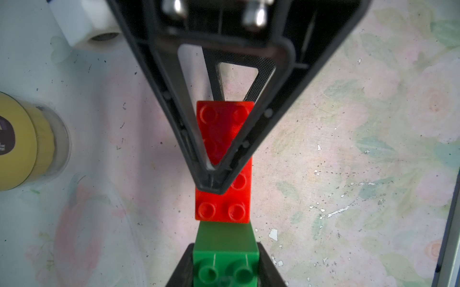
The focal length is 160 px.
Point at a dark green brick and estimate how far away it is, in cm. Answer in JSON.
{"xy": [226, 250], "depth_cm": 7.7}
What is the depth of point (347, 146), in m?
0.217
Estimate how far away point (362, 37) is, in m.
0.205
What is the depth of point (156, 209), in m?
0.235
